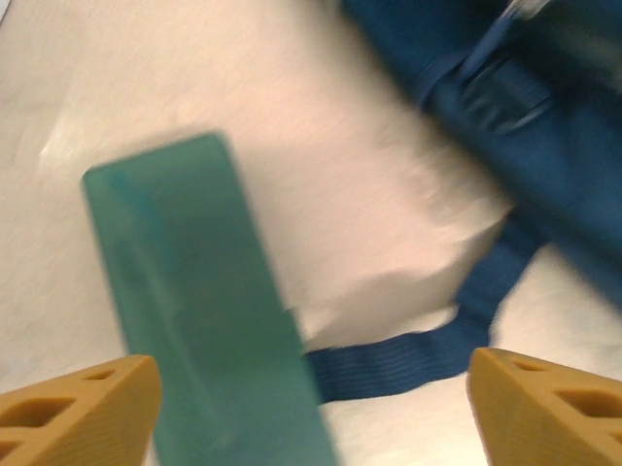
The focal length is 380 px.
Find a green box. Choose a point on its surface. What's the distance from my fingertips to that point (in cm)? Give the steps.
Where the fingertips would meet: pixel (310, 368), depth: about 9.4 cm
Green box: pixel (194, 312), depth: about 16.1 cm
Ahead = object depth - fingertip depth = 16.1 - 9.4 = 6.7 cm
Right of the fingertips: about -4.9 cm
Down from the fingertips: about 0.0 cm
Distance = sqrt(ahead^2 + right^2 + down^2) = sqrt(6.7^2 + (-4.9)^2 + 0.0^2) = 8.3 cm
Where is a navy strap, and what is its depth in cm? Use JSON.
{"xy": [408, 359], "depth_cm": 17.2}
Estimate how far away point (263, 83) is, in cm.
21.1
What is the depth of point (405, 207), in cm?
20.0
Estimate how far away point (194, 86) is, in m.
0.208
